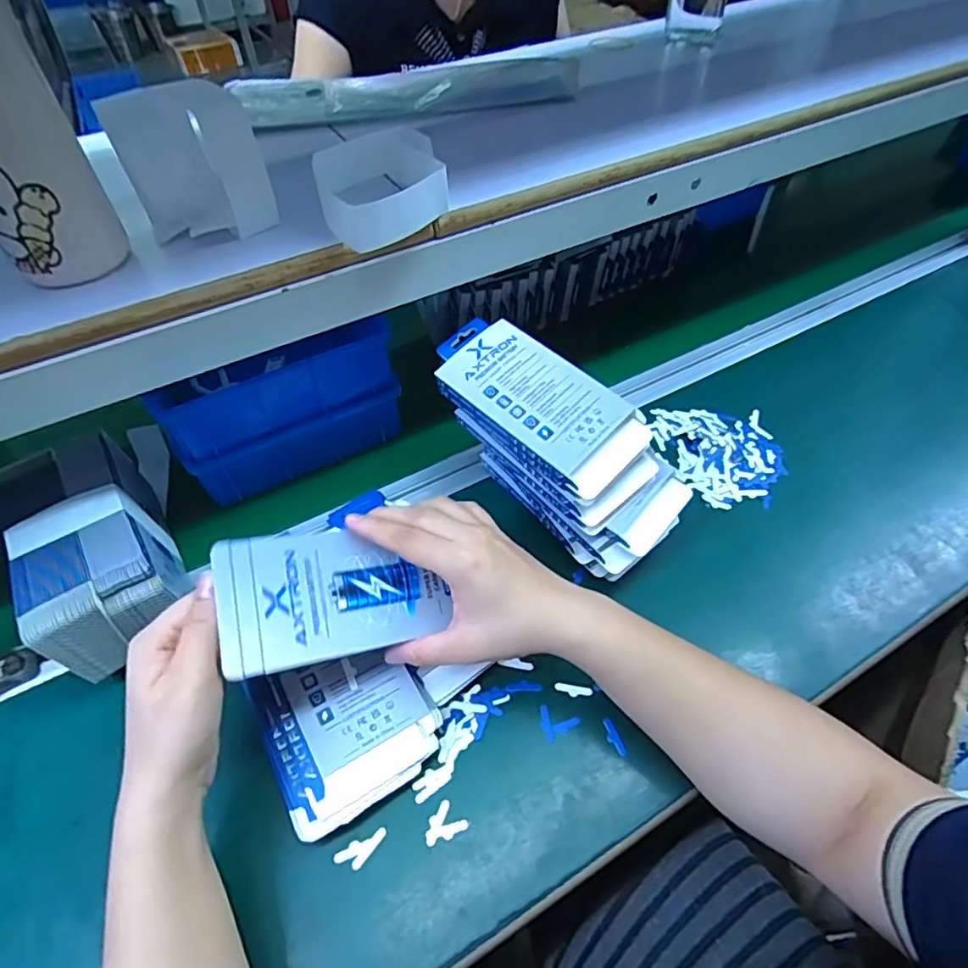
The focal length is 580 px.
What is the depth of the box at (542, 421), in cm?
44.8
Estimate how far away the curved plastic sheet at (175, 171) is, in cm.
35.4
